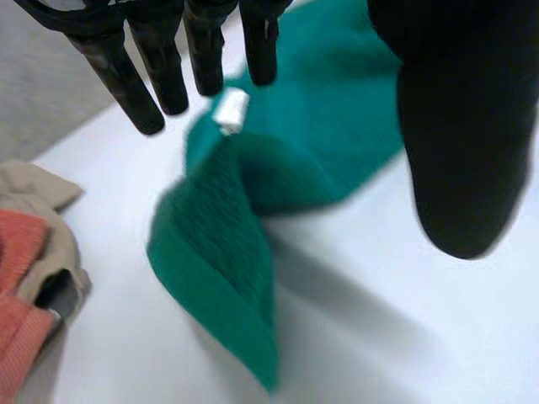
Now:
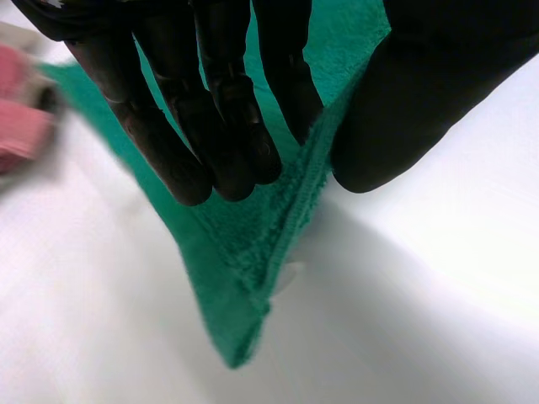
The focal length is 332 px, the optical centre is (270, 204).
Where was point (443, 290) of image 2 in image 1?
out of view
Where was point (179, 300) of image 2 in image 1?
out of view
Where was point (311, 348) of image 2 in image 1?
out of view
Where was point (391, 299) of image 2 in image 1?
out of view
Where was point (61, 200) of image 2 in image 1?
out of view
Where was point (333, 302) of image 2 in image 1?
out of view
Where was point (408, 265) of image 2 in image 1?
out of view
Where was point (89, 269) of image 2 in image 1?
out of view
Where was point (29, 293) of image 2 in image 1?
out of view
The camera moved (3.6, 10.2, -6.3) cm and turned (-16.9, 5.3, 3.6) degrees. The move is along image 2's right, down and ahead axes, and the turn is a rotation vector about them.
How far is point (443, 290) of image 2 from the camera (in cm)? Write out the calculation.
In image 1: out of view, so can't triangulate
Estimated depth ≈ 19.8 cm
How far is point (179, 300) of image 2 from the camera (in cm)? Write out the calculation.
In image 1: out of view, so can't triangulate
Estimated depth ≈ 23.0 cm
